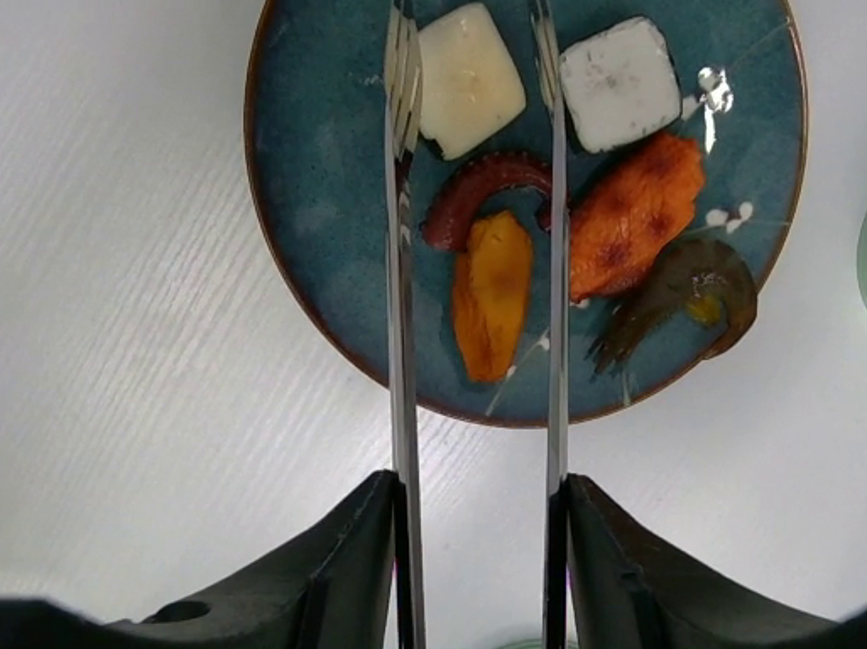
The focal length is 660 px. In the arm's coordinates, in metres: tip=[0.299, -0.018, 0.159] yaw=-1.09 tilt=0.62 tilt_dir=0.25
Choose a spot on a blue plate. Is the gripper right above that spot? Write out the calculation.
Blue plate: at (315, 102)
Where the gripper would land: (436, 375)
Offset right in the image ≈ -0.043 m
Offset up in the image ≈ 0.100 m
Image right, in the arm's axes = (cos(yaw), sin(yaw)) = (cos(-1.09), sin(-1.09)) = (0.462, -0.887)
Image up, in the arm's axes = (-sin(yaw), cos(yaw)) = (0.887, 0.462)
Move = offset right × image right + offset up × image up = -0.043 × (0.462, -0.887) + 0.100 × (0.887, 0.462) = (0.069, 0.084) m
Target = tip + move = (0.299, -0.018) + (0.069, 0.084) = (0.368, 0.066) m
Length of the move = √(0.069² + 0.084²) = 0.109 m
Lined up (within 0.02 m)? 0.109 ≥ 0.02, so no
